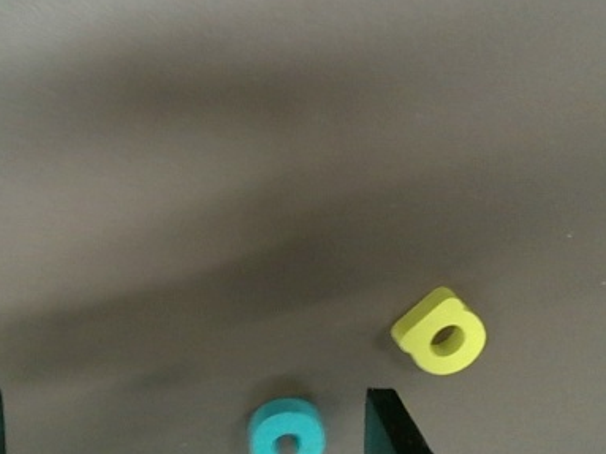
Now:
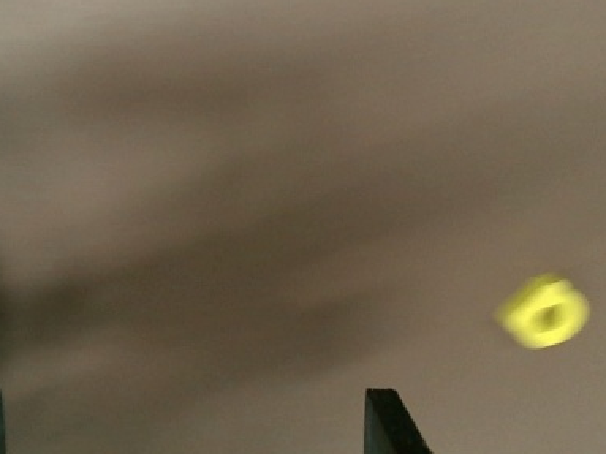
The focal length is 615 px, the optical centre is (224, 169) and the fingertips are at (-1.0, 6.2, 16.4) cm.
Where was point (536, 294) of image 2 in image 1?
[434, 311]
